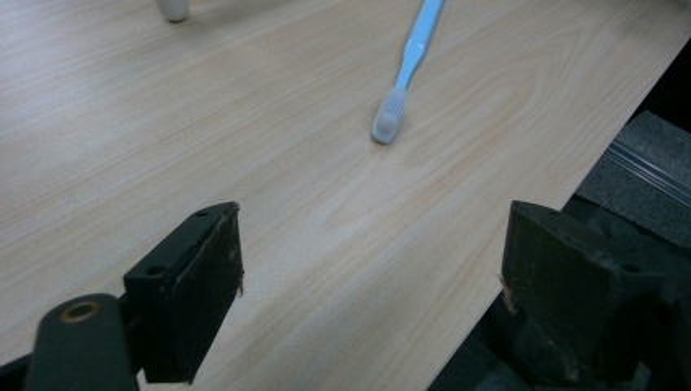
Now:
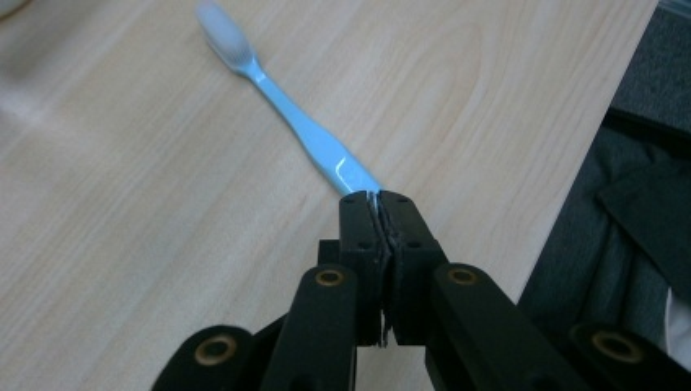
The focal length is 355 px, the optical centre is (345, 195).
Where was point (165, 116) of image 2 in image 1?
[322, 62]
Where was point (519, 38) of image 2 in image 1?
[559, 84]
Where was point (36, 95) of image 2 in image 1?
[240, 31]
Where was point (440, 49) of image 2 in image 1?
[507, 77]
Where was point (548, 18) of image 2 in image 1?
[578, 80]
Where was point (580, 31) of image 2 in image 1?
[599, 91]
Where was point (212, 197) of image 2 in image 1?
[347, 109]
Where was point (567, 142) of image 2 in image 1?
[590, 143]
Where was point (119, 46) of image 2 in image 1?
[299, 22]
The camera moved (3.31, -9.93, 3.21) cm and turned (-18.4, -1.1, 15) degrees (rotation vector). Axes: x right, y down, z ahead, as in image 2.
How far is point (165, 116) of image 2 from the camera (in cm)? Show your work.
Match in image 1: (322, 62)
Lens distortion: small
With the camera's turn undone = (322, 62) rotated by (18.4, 1.1, -15) degrees = (268, -77)
Disparity in y = -77 - 116 = -193 px
Pixels from centre = -77 - 195 = -272 px
Depth = (focal length * move down - pixels from centre * move ahead) / disparity = (355 * (-9.93) - (-272) * 3.21) / (-193) = (-3525.15 - (-873.12)) / (-193) = -2652.03 / (-193) = 13.7 cm
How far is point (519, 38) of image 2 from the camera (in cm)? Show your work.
Match in image 1: (559, 84)
Lens distortion: small
With the camera's turn undone = (559, 84) rotated by (18.4, 1.1, -15) degrees = (553, -132)
Disparity in y = -132 - 38 = -170 px
Pixels from centre = -132 - 195 = -327 px
Depth = (focal length * move down - pixels from centre * move ahead) / disparity = (355 * (-9.93) - (-327) * 3.21) / (-170) = (-3525.15 - (-1049.67)) / (-170) = -2475.48 / (-170) = 14.6 cm
